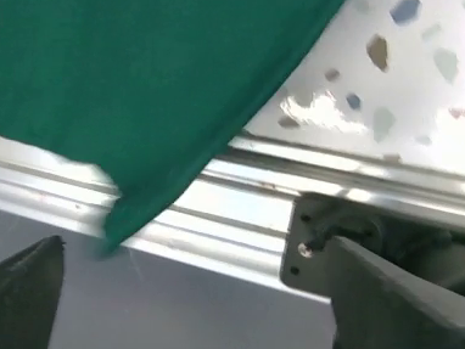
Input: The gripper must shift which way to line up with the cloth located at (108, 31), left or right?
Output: left
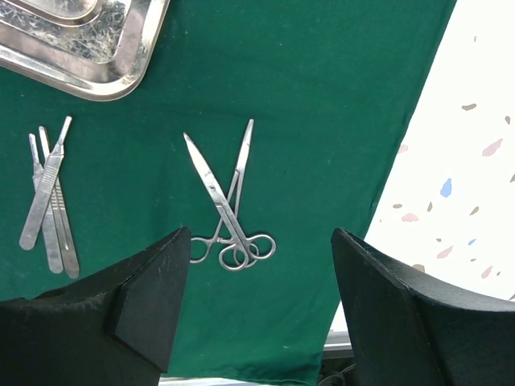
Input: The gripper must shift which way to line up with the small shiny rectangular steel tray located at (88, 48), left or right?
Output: left
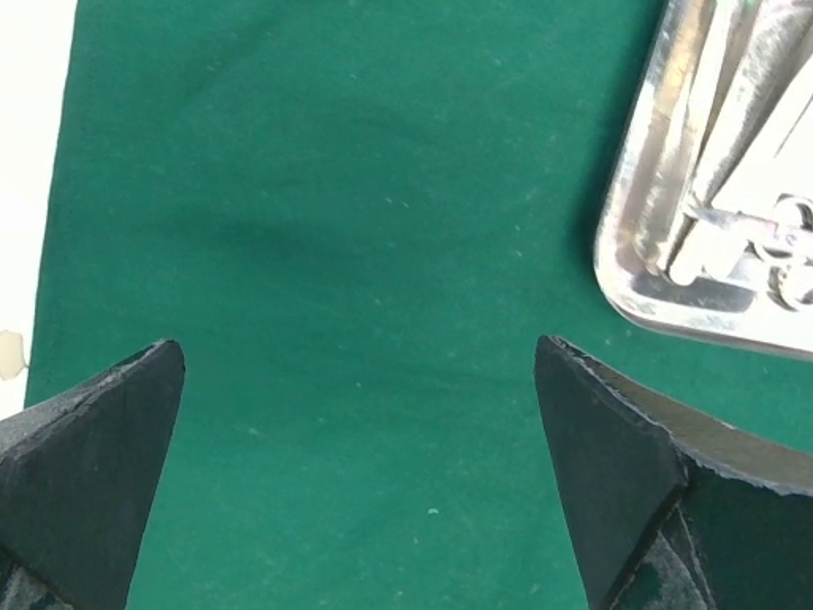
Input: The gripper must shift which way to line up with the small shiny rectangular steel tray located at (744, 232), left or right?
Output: right
